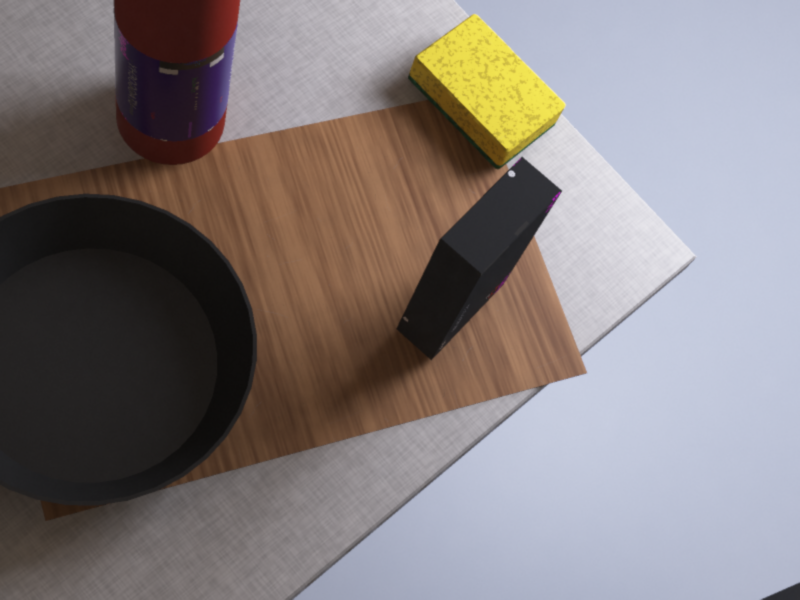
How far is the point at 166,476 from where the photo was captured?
99.4cm

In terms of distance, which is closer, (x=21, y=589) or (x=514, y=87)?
(x=21, y=589)

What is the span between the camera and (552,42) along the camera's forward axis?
2028 mm

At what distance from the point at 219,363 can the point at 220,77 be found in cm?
21.5

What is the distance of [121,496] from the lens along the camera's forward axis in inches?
38.43

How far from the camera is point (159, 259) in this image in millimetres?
1084

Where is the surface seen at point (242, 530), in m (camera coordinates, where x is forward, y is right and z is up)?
(1.026, -0.115, -0.169)

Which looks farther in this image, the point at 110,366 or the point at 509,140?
the point at 509,140

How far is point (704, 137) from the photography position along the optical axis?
2.012 metres

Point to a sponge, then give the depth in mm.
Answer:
[485, 91], 1164 mm

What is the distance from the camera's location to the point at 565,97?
1.996 meters

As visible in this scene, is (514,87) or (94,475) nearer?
(94,475)

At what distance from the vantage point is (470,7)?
2.026 meters

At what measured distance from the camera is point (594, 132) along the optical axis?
6.505 feet

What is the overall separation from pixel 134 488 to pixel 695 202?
46.50 inches

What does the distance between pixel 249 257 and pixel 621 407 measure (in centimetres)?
84.8

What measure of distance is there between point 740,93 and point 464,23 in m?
0.976

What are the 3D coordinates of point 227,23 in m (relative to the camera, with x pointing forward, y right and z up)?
(0.971, -0.120, 0.192)
